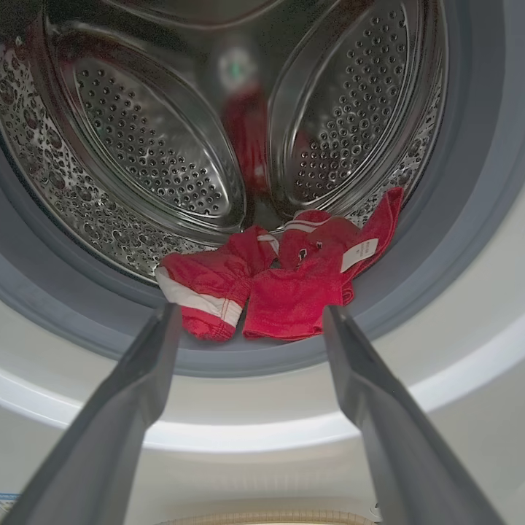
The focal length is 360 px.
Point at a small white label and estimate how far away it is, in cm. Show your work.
Position in the image: (360, 252)
Endpoints: (342, 263), (378, 242)
Size in pixels = sqrt((378 - 342)**2 + (263 - 242)**2) = 42 px
Real size ~ 3.0 cm
Distance from the camera = focal length * real size / size in pixels = 360 * 3.0 / 42 = 25.7 cm
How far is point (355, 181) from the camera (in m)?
0.532
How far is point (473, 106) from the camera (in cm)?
17.6
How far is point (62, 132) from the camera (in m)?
0.470
